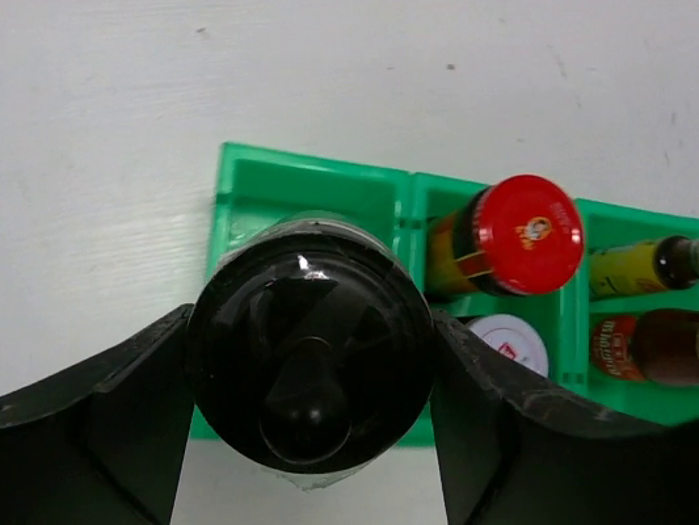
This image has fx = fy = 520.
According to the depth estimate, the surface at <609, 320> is 38.1 cm from the camera.
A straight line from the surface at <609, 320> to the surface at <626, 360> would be 3.5 cm long.
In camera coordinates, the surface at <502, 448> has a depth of 7.9 cm.
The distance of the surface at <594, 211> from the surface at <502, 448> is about 32.6 cm.
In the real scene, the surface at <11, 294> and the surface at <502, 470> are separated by 35.1 cm, point to point.
